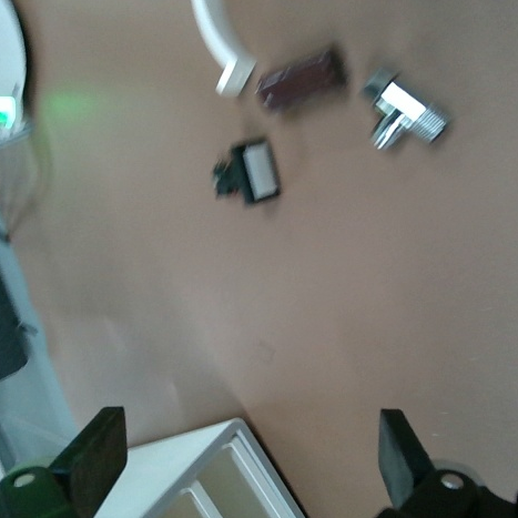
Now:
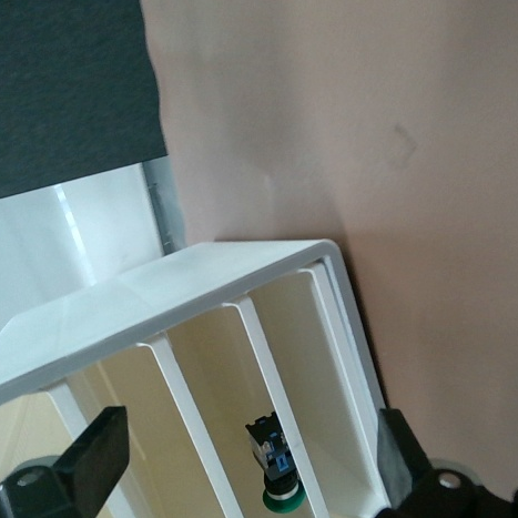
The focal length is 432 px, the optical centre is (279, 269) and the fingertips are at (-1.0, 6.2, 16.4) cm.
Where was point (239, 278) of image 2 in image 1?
[188, 468]
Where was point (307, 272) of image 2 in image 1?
[229, 446]
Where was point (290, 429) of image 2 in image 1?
out of view
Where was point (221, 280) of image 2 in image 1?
[171, 475]
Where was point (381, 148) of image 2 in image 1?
[254, 354]
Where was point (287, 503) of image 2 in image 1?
out of view
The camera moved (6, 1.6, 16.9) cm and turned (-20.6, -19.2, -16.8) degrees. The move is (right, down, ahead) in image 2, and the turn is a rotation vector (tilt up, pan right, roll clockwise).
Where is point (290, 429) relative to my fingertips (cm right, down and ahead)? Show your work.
Same point in image 1: out of view, so can't triangulate
Depth by eye ≈ 34.2 cm
Right of the camera ≈ 0.8 cm
Down from the camera ≈ 12.8 cm
From the fingertips = (right, down, depth) - fingertips = (0.8, 12.8, 34.2) - (-1.0, 6.2, 16.4) = (1.8, 6.6, 17.8) cm
Between the fingers? no
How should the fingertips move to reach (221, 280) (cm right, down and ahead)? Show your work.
Same point in image 1: (171, 475)
Lens distortion: small
With the camera's turn undone = (171, 475) rotated by (20.6, 19.2, 16.8) degrees = (294, 288)
Parallax in x = 294 - 221 = 73 px
Pixels from centre = 294 - 279 = 15 px
Depth = (focal length * move right - pixels from centre * move ahead) / parallax = (432 * 6 - 15 * 16.9) / 73 = (2592 - 253.5) / 73 = 2338.5 / 73 = 32.0 cm
Right of the camera = (x - centre x) * depth / focal length = (221 - 279) * 32.0 / 432 = -4.3 cm
Down from the camera = (y - centre y) * depth / focal length = (280 - 269) * 32.0 / 432 = 0.8 cm
From the fingertips = (right, down, depth) - fingertips = (-4.3, 0.8, 32.0) - (-1.0, 6.2, 16.4) = (-3.3, -5.4, 15.6) cm
Between the fingers? no
